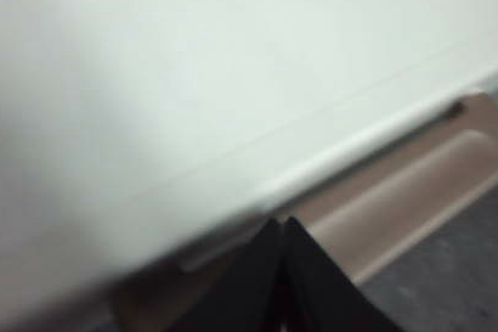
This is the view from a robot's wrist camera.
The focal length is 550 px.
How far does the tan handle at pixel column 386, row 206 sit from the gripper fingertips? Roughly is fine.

4 cm.

